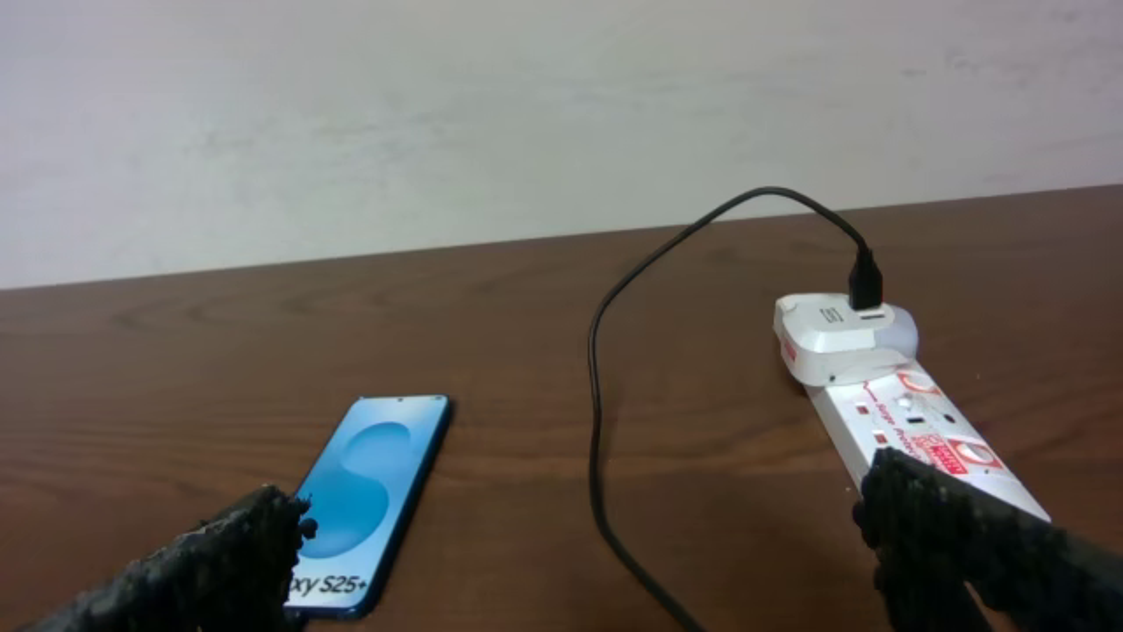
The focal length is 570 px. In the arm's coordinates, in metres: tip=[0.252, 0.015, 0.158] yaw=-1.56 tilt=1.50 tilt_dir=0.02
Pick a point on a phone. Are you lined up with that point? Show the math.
Phone: at (364, 481)
Spot straight below the gripper: below the image
Error right in the image: about -0.131 m
Error up in the image: about 0.174 m
Image right, in the arm's axes = (cos(yaw), sin(yaw)) = (cos(-1.56), sin(-1.56)) = (0.011, -1.000)
Image up, in the arm's axes = (-sin(yaw), cos(yaw)) = (1.000, 0.011)
Move = error right * image right + error up * image up = -0.131 * (0.011, -1.000) + 0.174 * (1.000, 0.011) = (0.173, 0.133) m
Target = tip + move = (0.252, 0.015) + (0.173, 0.133) = (0.425, 0.148) m
Distance to move = sqrt(0.173^2 + 0.133^2) = 0.218 m
Lined up (within 0.02 m)? 0.218 >= 0.02, so no
